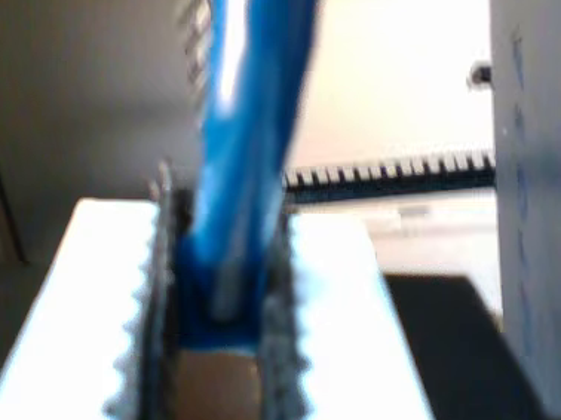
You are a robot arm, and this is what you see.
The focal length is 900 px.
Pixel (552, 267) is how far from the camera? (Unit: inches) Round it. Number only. 11
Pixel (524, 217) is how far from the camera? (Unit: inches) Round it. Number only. 13
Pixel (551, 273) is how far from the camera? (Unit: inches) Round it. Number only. 12
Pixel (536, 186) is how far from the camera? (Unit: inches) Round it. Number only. 12
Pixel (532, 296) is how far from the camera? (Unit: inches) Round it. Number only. 13
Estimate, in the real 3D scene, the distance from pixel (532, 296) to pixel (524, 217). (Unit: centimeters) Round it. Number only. 3
